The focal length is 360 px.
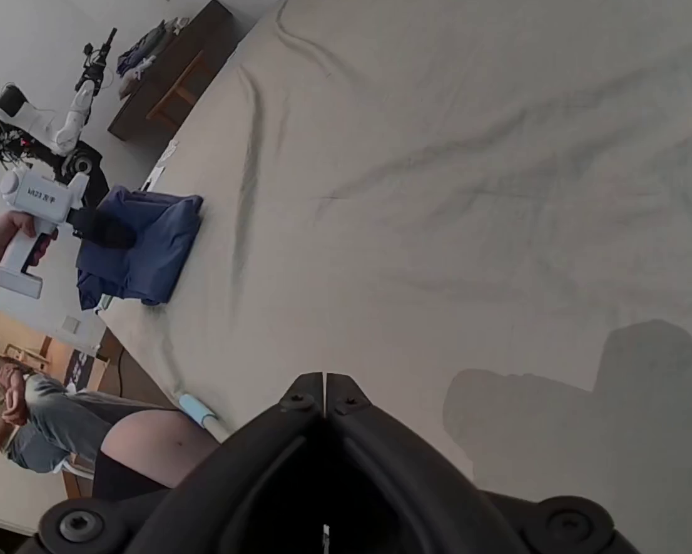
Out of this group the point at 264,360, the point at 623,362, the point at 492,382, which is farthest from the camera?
the point at 264,360

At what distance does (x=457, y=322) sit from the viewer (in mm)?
206

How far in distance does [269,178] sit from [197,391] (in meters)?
0.27

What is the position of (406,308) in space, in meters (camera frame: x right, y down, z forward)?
(0.040, 0.022, 0.233)

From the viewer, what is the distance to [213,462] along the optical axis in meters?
0.07

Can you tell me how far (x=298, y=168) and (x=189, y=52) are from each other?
146.9 cm

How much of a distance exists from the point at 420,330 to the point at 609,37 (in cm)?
28.4

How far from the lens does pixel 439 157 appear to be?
26.9 cm

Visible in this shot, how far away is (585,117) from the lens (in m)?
0.19

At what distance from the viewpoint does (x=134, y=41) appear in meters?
1.71

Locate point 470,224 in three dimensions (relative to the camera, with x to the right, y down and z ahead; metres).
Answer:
(0.083, -0.033, 0.227)

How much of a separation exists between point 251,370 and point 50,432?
83.8 cm

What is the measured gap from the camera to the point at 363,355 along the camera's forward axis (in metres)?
0.24

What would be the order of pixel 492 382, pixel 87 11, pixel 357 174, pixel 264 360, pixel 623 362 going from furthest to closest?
pixel 87 11 → pixel 357 174 → pixel 264 360 → pixel 492 382 → pixel 623 362

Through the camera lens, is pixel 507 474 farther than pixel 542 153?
No

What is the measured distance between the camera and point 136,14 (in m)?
1.50

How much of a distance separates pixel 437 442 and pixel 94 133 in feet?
8.29

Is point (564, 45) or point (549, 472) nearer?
point (549, 472)

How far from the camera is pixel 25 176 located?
370 millimetres

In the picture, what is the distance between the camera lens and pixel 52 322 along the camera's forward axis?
1.68 metres

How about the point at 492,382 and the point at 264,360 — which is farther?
the point at 264,360

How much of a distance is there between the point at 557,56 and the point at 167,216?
55.5cm

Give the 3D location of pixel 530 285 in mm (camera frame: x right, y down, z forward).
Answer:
(104, 7, 185)
